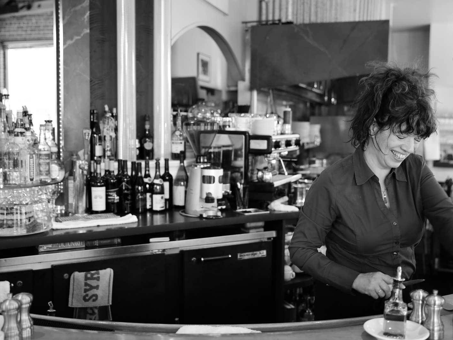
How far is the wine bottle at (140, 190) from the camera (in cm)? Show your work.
Edge pixels: (140, 162), (139, 213)
Actual size ≈ 33.5 cm
Apparent size = √((140 − 139)² + (213 − 162)²) = 51 px
Focal length ≈ 490 px
Depth = focal length × actual size / apparent size = 490 × 33.5 / 51 = 321.9 cm
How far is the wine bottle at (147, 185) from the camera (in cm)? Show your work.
Edge pixels: (148, 159), (147, 210)
Actual size ≈ 33.6 cm
Apparent size = √((148 − 147)² + (210 − 159)²) = 51 px
Depth = focal length × actual size / apparent size = 490 × 33.6 / 51 = 322.8 cm
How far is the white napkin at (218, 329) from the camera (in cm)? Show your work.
Edge pixels: (176, 331), (260, 331)
Actual size ≈ 24.3 cm
Apparent size = 260 − 176 = 84 px
Depth = focal length × actual size / apparent size = 490 × 24.3 / 84 = 141.8 cm
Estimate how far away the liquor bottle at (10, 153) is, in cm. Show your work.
Edge pixels: (10, 129), (10, 184)
Actual size ≈ 29.6 cm
Apparent size = 184 − 129 = 55 px
Depth = focal length × actual size / apparent size = 490 × 29.6 / 55 = 263.7 cm
